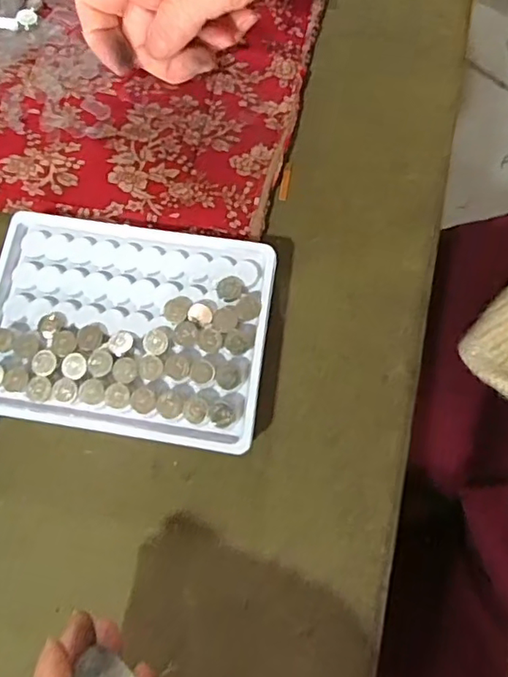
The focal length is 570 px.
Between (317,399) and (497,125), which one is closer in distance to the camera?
(317,399)

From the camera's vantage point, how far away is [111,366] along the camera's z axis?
0.258m

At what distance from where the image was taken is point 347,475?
0.928 feet

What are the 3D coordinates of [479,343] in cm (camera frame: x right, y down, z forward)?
(12.2, -0.2, 32.2)

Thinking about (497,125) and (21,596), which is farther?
(497,125)

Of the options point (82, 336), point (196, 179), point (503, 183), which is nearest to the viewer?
point (82, 336)

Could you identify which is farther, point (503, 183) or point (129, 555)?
point (503, 183)

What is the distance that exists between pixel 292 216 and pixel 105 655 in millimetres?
201

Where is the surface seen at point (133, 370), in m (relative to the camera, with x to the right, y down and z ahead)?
(-0.054, 0.011, 0.258)

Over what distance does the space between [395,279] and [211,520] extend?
14.5cm

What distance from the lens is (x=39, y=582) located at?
10.78 inches

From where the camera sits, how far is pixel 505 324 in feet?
1.041

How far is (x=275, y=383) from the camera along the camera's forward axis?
11.12 inches

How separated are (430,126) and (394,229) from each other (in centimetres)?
6.7

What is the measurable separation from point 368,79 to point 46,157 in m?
0.189

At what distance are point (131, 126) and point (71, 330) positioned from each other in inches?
4.60

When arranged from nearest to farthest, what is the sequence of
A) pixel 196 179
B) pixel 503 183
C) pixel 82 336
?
pixel 82 336 < pixel 196 179 < pixel 503 183

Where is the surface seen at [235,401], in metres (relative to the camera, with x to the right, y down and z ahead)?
(-0.009, 0.024, 0.266)

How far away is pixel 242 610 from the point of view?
0.275 metres

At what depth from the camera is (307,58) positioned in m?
0.303

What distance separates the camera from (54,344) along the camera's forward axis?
0.853 feet

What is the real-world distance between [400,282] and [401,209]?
0.040m

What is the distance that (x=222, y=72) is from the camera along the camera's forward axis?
0.301 m
